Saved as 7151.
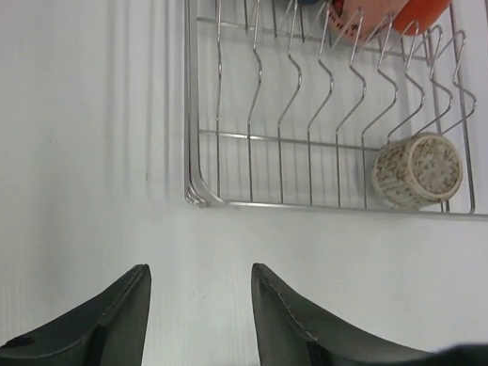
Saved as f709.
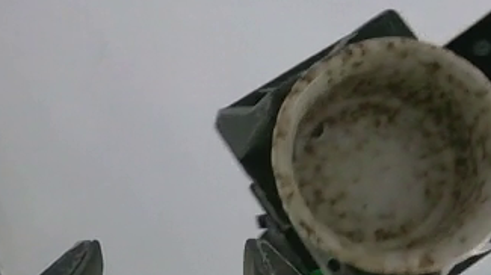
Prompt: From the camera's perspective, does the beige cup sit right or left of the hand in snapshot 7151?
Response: Right.

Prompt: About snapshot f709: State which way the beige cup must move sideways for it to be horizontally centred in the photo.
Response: Left.

